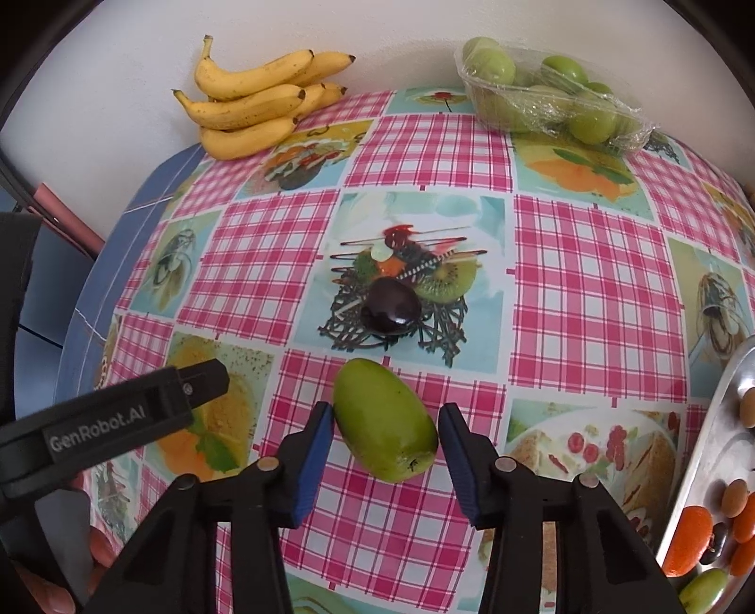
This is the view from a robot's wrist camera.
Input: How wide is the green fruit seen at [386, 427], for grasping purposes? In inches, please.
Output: roughly 1.3 inches
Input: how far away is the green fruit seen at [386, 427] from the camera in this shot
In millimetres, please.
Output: It's roughly 102 millimetres from the lens.
